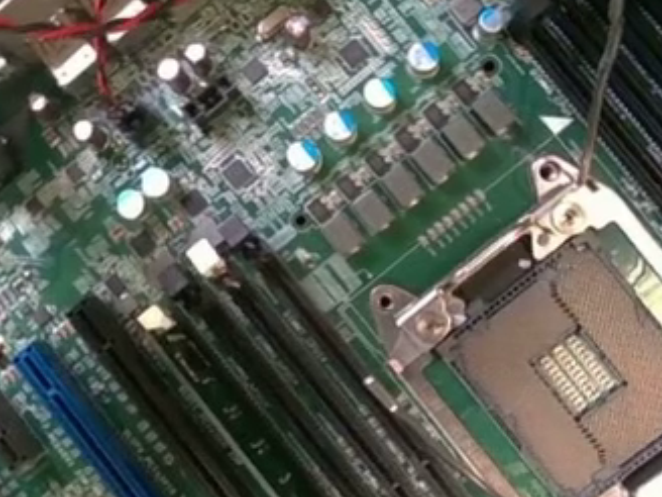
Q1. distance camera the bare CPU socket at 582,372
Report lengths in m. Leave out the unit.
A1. 0.219

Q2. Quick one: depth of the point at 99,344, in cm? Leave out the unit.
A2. 21.7

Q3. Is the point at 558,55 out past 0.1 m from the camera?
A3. Yes

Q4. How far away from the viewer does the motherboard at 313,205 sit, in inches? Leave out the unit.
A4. 8.8

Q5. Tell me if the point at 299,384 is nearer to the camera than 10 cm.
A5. No

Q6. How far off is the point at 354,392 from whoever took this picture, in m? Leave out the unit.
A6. 0.220

